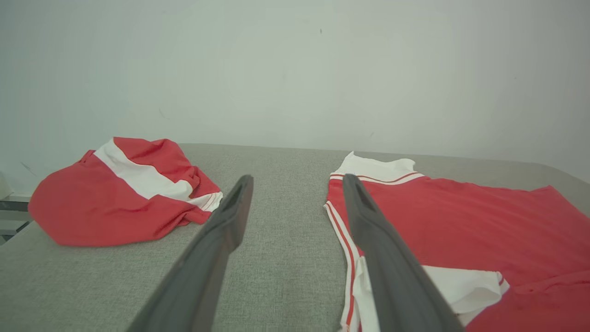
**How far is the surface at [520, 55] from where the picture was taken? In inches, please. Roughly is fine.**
23

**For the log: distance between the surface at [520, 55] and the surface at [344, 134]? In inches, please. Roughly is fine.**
21

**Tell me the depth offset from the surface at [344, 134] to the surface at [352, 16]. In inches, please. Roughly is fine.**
-5

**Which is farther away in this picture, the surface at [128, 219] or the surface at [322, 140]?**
surface at [322, 140]

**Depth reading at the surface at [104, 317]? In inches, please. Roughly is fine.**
7

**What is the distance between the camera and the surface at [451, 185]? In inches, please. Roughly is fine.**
14

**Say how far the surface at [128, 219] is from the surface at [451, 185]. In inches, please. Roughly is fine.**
18

